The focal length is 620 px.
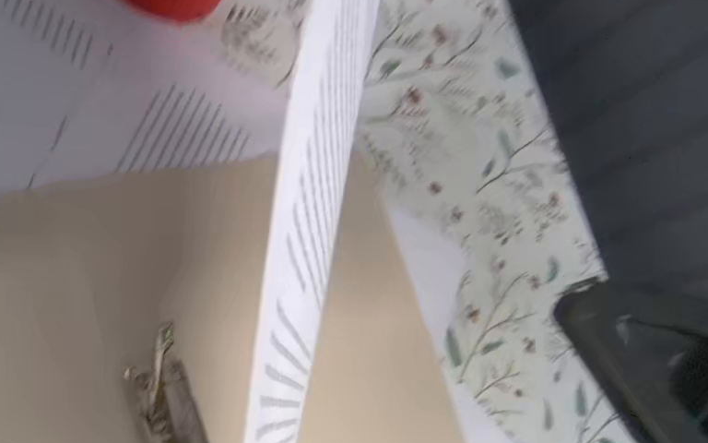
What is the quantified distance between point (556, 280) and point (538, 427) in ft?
0.419

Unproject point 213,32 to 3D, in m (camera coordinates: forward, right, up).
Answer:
(0.442, -0.100, 0.119)

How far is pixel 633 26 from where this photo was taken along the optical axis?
67.1cm

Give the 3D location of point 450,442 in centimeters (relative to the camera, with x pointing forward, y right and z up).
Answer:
(44.8, 6.5, -14.7)

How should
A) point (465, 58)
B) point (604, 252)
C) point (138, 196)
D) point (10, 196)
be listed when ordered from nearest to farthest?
1. point (10, 196)
2. point (138, 196)
3. point (465, 58)
4. point (604, 252)

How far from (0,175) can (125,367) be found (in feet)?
0.392

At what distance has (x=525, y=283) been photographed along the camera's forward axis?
0.556 m

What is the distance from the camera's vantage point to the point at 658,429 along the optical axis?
0.226 meters

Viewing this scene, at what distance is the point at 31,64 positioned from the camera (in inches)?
13.76

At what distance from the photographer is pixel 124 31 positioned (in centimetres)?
39.8

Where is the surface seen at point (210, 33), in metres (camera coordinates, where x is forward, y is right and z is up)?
(0.441, -0.101, 0.118)

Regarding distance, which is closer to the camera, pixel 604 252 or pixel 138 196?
pixel 138 196

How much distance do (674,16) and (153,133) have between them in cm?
47.8

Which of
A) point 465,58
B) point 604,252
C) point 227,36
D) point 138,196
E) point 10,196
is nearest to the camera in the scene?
point 10,196

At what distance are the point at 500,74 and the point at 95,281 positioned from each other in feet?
1.407

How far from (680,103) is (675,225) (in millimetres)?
99

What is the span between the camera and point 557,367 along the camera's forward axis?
546 mm

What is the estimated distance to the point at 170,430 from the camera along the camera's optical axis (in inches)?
12.55

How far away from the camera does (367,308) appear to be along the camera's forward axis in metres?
0.444

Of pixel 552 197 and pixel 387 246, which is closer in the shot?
pixel 387 246

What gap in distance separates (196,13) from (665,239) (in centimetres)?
47.3

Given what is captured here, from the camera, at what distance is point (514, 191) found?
0.588m

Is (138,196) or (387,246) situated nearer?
(138,196)
